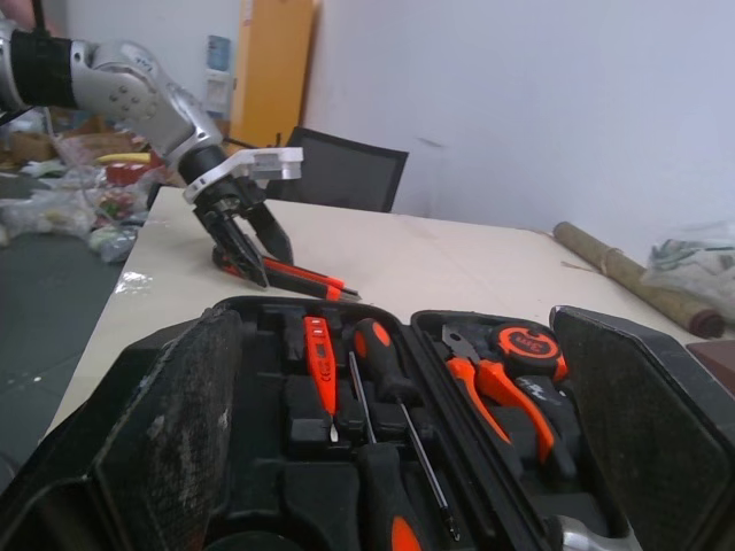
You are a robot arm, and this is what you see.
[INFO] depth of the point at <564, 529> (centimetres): 20.1
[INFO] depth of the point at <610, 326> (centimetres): 7.9
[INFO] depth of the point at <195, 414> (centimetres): 7.1
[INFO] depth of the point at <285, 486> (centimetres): 19.9
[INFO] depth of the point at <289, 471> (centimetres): 20.7
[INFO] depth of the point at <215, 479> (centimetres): 7.8
